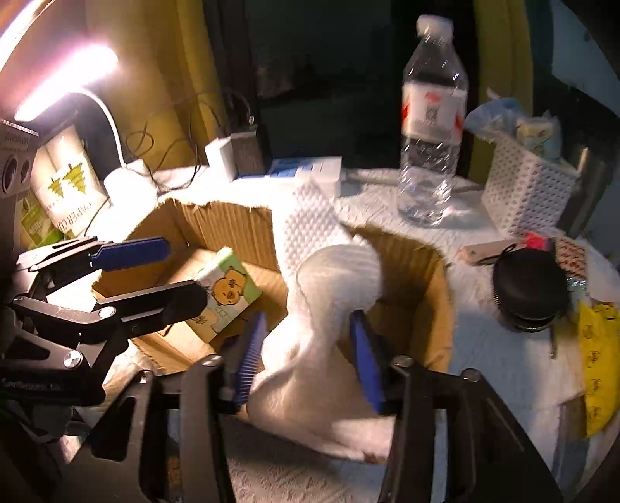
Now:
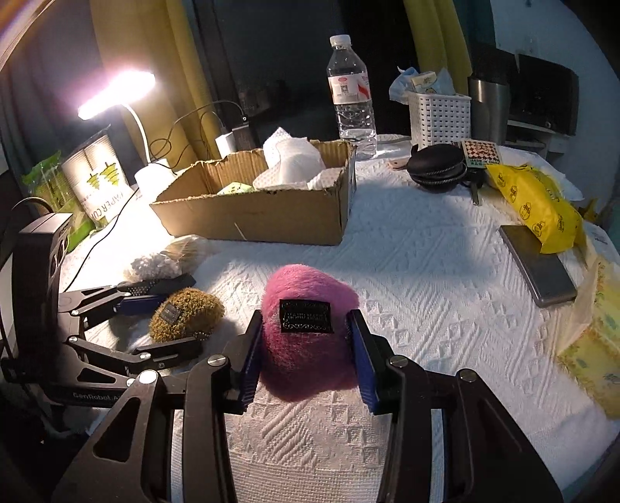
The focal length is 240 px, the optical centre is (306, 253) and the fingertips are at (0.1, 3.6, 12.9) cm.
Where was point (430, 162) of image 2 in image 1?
[528, 296]
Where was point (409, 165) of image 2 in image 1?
[500, 283]
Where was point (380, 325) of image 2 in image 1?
out of view
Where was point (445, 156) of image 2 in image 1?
[547, 297]
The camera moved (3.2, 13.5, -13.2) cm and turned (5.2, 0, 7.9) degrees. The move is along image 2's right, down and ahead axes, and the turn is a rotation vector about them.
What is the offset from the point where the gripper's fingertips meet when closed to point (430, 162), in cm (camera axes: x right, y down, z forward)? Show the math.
In image 1: (528, 296)
Lens distortion: too large to triangulate
Estimated depth: about 25.5 cm
Right of the camera: about 15.6 cm
Down from the camera: about -11.4 cm
Offset = (right, down, depth) - fingertips = (15.6, -11.4, 25.5) - (0.1, 3.6, 12.9) = (15.5, -15.0, 12.6) cm
Between the fingers? no
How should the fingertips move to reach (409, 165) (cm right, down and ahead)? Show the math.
In image 1: (500, 283)
Lens distortion: too large to triangulate
Estimated depth: about 28.2 cm
Right of the camera: about 13.8 cm
Down from the camera: about -11.6 cm
Offset = (right, down, depth) - fingertips = (13.8, -11.6, 28.2) - (0.1, 3.6, 12.9) = (13.7, -15.2, 15.3) cm
Between the fingers? no
